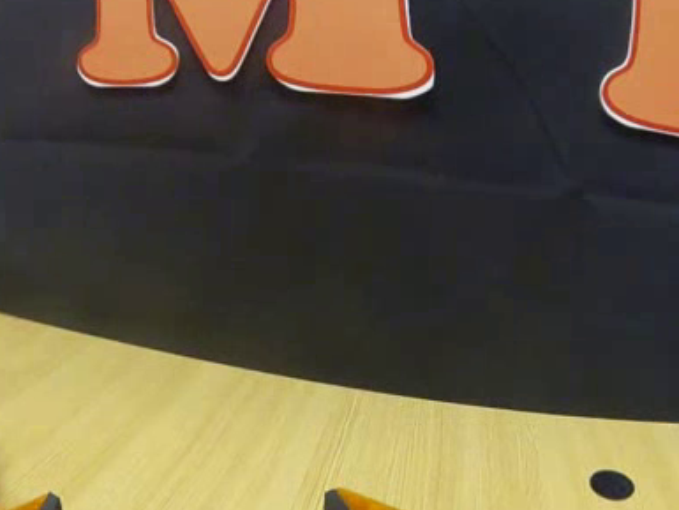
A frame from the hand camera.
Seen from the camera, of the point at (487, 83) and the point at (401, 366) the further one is the point at (401, 366).
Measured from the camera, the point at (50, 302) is 69 centimetres away.
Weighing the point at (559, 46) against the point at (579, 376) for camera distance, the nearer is the point at (559, 46).
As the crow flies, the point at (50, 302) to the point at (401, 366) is 47 centimetres.
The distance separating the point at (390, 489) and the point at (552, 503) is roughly 17 centimetres.
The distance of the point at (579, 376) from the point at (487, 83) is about 37 centimetres.
